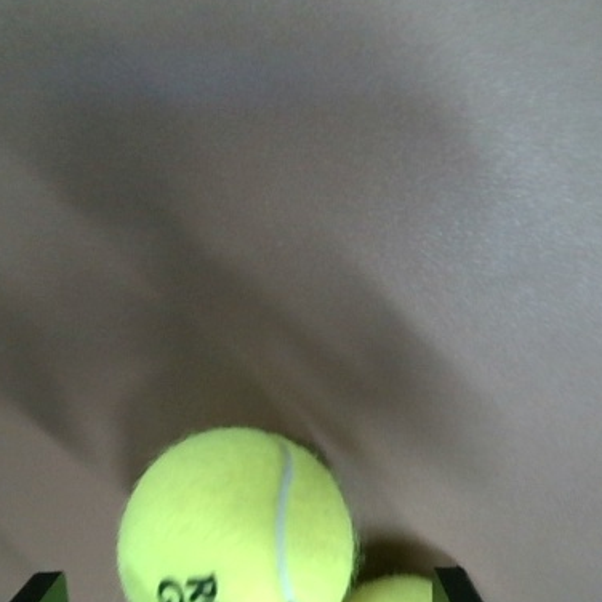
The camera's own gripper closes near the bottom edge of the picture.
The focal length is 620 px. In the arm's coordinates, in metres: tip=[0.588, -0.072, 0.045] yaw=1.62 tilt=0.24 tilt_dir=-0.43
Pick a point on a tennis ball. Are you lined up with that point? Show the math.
Tennis ball: at (239, 549)
Spot straight below the gripper: (251, 591)
Gap right in the image ≈ 0.000 m
Gap up in the image ≈ 0.021 m
Image right, in the arm's axes = (cos(yaw), sin(yaw)) = (cos(1.62), sin(1.62)) = (-0.049, 0.999)
Image up, in the arm's axes = (-sin(yaw), cos(yaw)) = (-0.999, -0.049)
Move = gap right * image right + gap up * image up = 0.000 * (-0.049, 0.999) + 0.021 * (-0.999, -0.049) = (-0.021, -0.001) m
New position = tip + move = (0.588, -0.072) + (-0.021, -0.001) = (0.567, -0.073) m
Distance to move = sqrt((-0.021)^2 + (-0.001)^2) = 0.021 m
Lined up (within 0.02 m)? 0.021 >= 0.02, so no
